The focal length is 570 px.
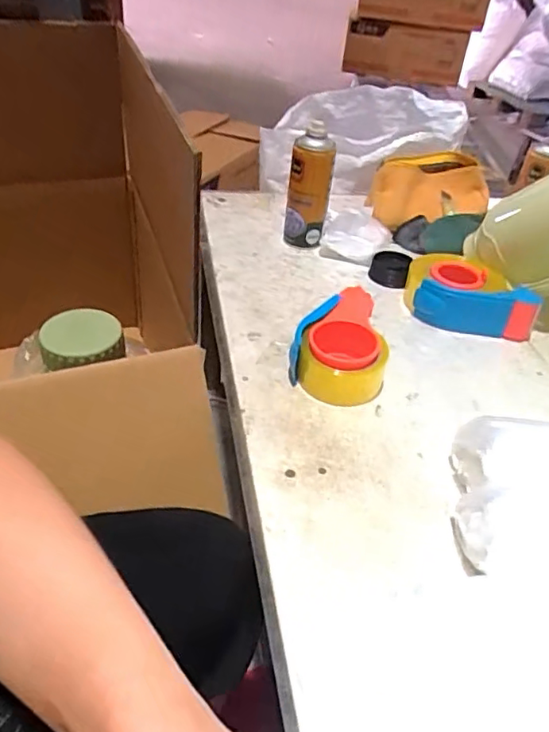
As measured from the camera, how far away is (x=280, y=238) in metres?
0.968

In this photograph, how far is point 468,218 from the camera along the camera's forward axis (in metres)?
0.968

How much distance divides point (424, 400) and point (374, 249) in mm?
310

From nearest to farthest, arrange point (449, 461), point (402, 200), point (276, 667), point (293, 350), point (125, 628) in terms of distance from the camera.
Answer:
1. point (125, 628)
2. point (276, 667)
3. point (449, 461)
4. point (293, 350)
5. point (402, 200)

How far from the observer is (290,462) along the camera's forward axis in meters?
0.564

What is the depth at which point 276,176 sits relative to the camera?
3.592 ft

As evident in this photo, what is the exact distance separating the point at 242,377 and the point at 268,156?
0.577m

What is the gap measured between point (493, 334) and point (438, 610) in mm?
420

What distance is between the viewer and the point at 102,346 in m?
0.637

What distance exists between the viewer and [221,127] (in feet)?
7.741

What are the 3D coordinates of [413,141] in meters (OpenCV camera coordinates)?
(0.266, -0.428, 1.085)

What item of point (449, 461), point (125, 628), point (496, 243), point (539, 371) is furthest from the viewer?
point (496, 243)

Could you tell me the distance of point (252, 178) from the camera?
2126 mm

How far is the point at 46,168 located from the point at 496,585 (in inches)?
40.73

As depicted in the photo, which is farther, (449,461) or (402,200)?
(402,200)

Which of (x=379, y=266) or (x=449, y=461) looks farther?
(x=379, y=266)

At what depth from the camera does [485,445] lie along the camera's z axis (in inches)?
20.85

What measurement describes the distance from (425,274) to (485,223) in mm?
130

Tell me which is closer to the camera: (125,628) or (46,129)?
(125,628)

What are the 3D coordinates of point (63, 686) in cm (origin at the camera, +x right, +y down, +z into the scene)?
(-9.0, 13.6, 24.6)

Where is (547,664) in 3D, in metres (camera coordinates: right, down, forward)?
(0.201, 0.219, 0.422)

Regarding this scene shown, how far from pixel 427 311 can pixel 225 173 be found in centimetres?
163.4

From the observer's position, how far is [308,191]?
873 millimetres
